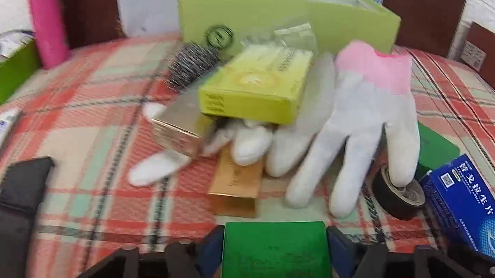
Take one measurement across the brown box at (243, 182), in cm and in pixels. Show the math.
True span ≈ 3.1 cm
Endpoints: (213, 178), (260, 185)
Span in the image = sqrt((260 - 213)^2 + (185 - 178)^2) = 48 px
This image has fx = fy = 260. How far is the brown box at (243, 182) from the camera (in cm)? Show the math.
Depth = focal length * true span / span in the image = 260 * 3.1 / 48 = 16.8 cm
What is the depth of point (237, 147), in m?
0.160
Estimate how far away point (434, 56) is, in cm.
43.0
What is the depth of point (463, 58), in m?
0.464
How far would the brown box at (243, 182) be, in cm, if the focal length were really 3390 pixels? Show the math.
Depth = focal length * true span / span in the image = 3390 * 3.1 / 48 = 218.9 cm
